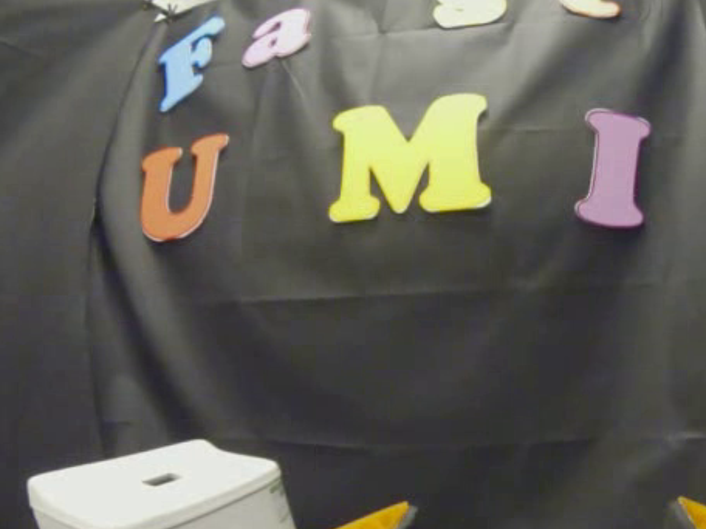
Find the distance between the surface at (x=641, y=187) and the black cloth wall at (x=477, y=370). Measure in millimetres. -> 598
What's the depth to the surface at (x=188, y=337)? Measure in millimetres. -> 1347
The black cloth wall at (x=477, y=370) vs the surface at (x=246, y=189): is the first one nearer the camera? Yes or no? -> Yes.
Depth estimate for the surface at (x=246, y=269), please. Measure in millimetres. -> 1286
Could you work out the distance between the surface at (x=426, y=433) and the surface at (x=246, y=189)? Measure in millimetres. -> 841
Give the depth of the surface at (x=225, y=365) relative to the camera. Measure in millimetres. -> 1303
How far is the surface at (x=641, y=187) from me, looking through this camera? Measure in millimetres. -> 945
How far back from the lens is the surface at (x=426, y=433)? Measure in millimetres. -> 1095
